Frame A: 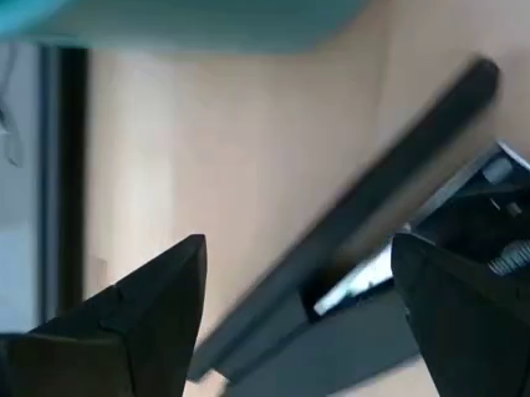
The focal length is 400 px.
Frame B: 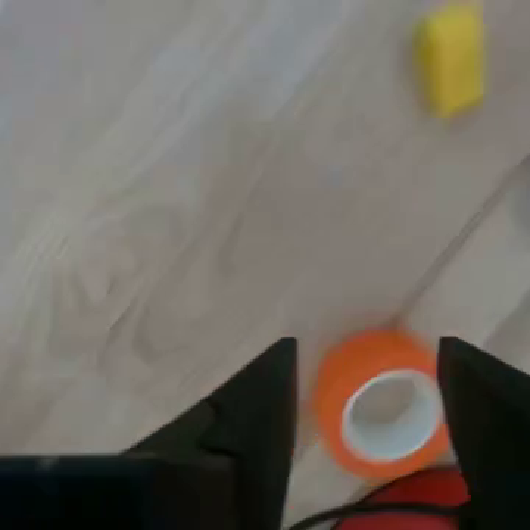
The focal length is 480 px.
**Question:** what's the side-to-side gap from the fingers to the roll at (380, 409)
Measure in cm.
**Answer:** right: 1.8

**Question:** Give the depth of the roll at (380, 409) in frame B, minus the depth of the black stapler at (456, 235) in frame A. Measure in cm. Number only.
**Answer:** 11.1

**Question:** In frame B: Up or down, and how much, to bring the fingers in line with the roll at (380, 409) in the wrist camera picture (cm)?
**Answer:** down: 8.6

